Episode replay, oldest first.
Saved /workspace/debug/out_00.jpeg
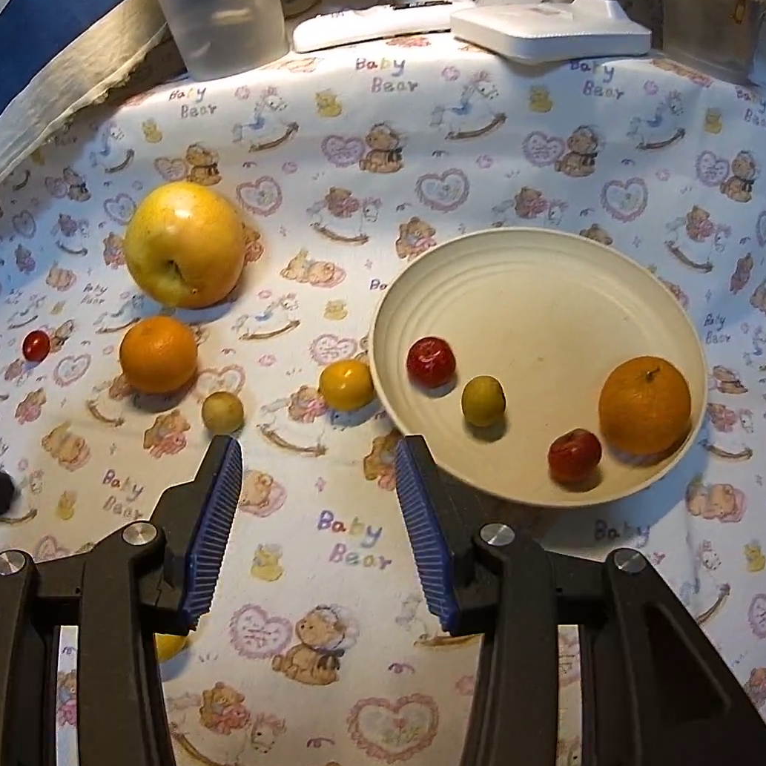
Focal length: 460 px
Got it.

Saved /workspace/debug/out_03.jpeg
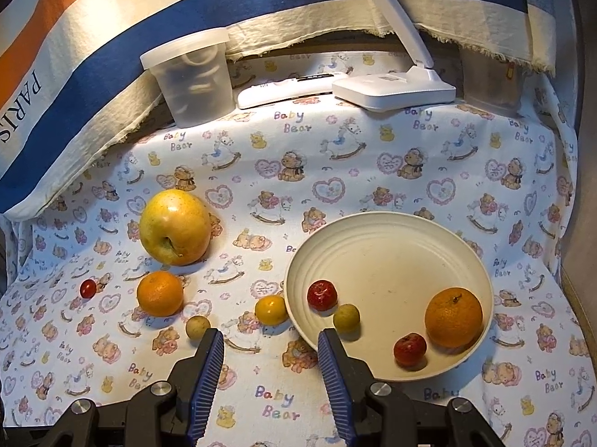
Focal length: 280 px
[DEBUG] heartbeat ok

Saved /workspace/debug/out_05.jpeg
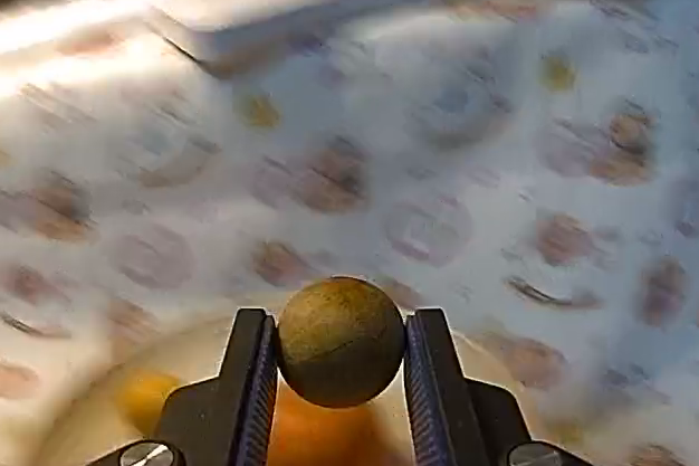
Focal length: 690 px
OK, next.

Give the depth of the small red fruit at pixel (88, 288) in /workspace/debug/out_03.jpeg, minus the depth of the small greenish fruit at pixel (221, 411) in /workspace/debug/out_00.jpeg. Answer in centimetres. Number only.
8
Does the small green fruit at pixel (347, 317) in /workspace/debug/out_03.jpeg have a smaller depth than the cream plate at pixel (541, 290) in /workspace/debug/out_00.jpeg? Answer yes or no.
yes
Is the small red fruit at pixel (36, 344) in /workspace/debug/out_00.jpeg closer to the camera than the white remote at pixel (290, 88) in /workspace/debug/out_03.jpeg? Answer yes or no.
no
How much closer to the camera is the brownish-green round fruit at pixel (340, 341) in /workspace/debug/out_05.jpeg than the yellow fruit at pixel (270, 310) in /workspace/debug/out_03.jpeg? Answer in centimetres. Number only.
12
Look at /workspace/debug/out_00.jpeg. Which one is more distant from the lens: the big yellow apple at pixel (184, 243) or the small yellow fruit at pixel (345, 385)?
big yellow apple
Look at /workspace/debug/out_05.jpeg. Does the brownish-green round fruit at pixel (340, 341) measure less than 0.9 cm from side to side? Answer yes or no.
no
